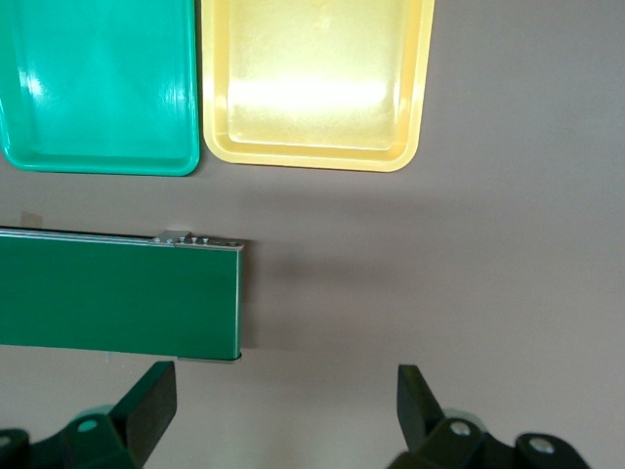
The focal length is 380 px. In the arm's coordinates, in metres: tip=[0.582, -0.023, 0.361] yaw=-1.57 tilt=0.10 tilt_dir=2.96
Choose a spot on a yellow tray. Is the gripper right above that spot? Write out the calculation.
Yellow tray: at (315, 82)
Spot straight below the gripper: (309, 222)
Error right in the picture ≈ 0.012 m
Error up in the picture ≈ 0.180 m
Picture right, in the arm's axes = (cos(yaw), sin(yaw)) = (cos(-1.57), sin(-1.57)) = (0.001, -1.000)
Picture up, in the arm's axes = (-sin(yaw), cos(yaw)) = (1.000, 0.001)
Move = error right · picture right + error up · picture up = 0.012 · (0.001, -1.000) + 0.180 · (1.000, 0.001) = (0.180, -0.012) m
New position = tip + move = (0.582, -0.023) + (0.180, -0.012) = (0.762, -0.035) m
Distance to move = √(0.180² + (-0.012)²) = 0.180 m
Lined up (within 0.02 m)? 0.180 ≥ 0.02, so no
